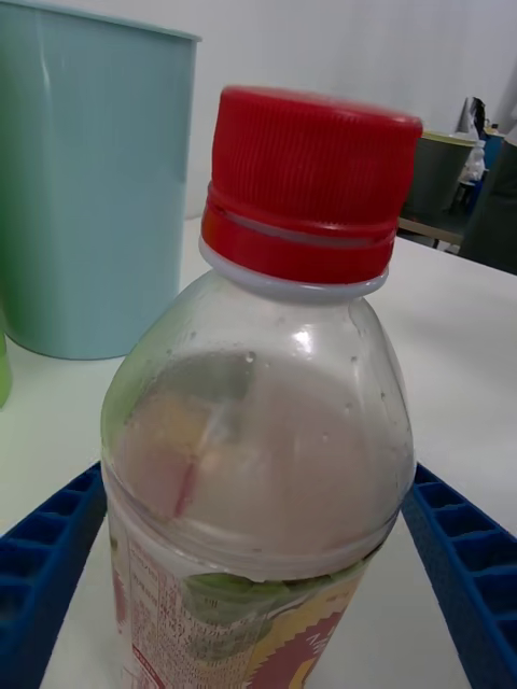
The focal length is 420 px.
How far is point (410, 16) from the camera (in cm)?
100.3
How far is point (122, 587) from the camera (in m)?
0.11
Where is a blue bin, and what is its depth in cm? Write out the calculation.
Location: (94, 142)
Opposite edges: (72, 357), (99, 16)
Span in the image = √((99 − 72)² + (357 − 16)²) = 342 px
Physical span ≈ 21.8 cm
Distance from the camera = focal length × physical span / span in the image = 420 × 21.8 / 342 = 26.8 cm
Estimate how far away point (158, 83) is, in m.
0.25
